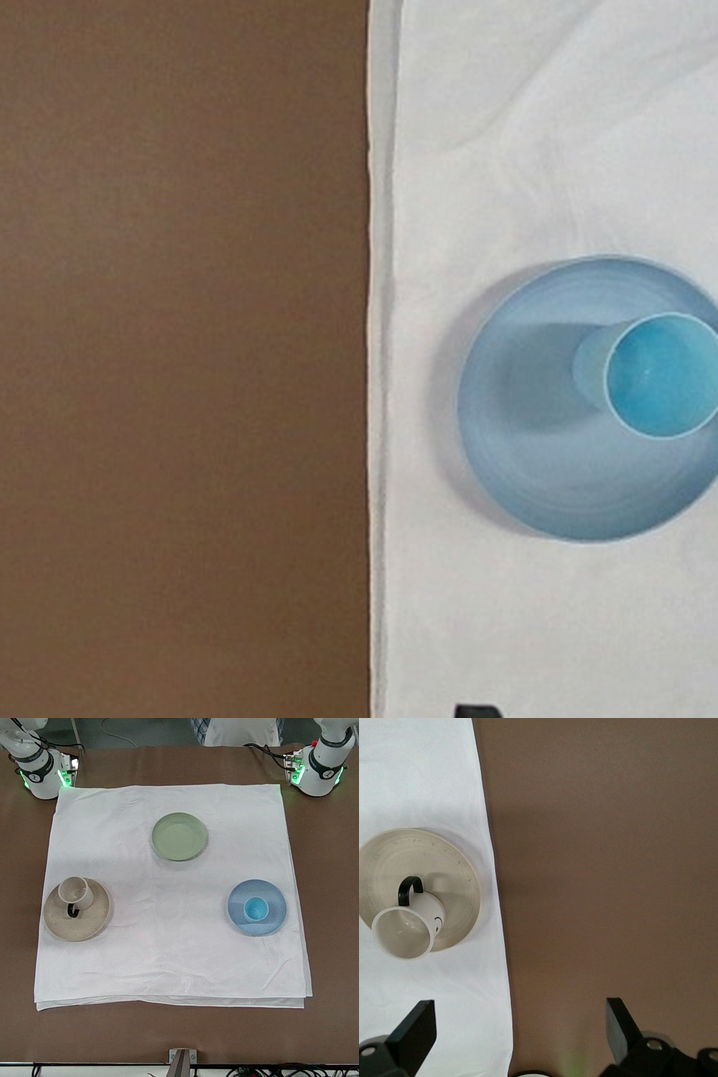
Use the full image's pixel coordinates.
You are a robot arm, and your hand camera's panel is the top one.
**Question:** Range to the spot at (x=45, y=443), in cm? Digits only.
**Answer:** 60

**Question:** Range to the spot at (x=485, y=400), in cm? Digits only.
**Answer:** 62

**Question:** Range to the cloth located at (x=491, y=643), in cm? Digits only.
**Answer:** 64

**Question:** Range to the spot at (x=590, y=489), in cm? Digits only.
**Answer:** 63

**Question:** Range to the spot at (x=364, y=683), in cm? Digits only.
**Answer:** 63

**Question:** Range to the spot at (x=197, y=42), in cm? Digits only.
**Answer:** 58

**Question:** Please report the distance between the lens and the spot at (x=356, y=219). (Unit: cm) Digits only.
**Answer:** 60

